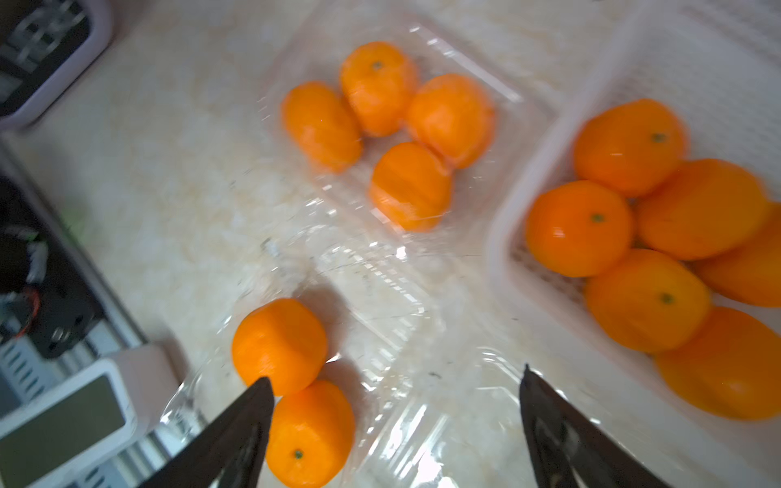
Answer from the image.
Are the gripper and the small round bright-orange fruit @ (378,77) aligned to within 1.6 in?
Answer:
No
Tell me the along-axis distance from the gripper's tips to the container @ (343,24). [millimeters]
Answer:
309 mm
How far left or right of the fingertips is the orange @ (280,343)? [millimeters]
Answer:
91 mm left
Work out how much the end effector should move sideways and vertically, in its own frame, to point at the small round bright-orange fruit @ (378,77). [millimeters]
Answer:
15 mm left, 100 mm up
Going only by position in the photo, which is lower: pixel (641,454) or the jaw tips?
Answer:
Pixel (641,454)
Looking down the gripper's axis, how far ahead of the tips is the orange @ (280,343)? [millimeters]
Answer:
99 mm
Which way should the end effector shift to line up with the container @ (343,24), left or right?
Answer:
Left
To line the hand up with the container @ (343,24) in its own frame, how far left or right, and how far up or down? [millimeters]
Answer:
59 mm left, 152 mm up
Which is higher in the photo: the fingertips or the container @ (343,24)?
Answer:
The container @ (343,24)
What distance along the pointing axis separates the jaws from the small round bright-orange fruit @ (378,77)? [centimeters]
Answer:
20.8 cm
